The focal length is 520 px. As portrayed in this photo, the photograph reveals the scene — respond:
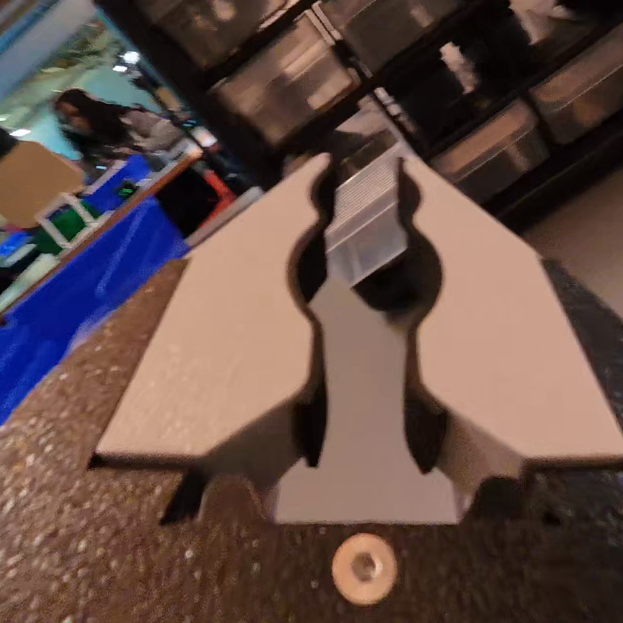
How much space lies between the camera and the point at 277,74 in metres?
0.22

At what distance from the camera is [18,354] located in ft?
1.96

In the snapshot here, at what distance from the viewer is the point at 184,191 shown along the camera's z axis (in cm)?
214.3

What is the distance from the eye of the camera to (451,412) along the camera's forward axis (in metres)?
0.07

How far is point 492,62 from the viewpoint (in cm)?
22.9

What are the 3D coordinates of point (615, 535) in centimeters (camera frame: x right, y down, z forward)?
(3.4, 2.4, 5.9)

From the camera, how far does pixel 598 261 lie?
0.21 meters

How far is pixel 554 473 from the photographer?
0.212 ft

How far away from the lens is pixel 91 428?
0.244 ft

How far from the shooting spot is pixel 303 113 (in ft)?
0.78
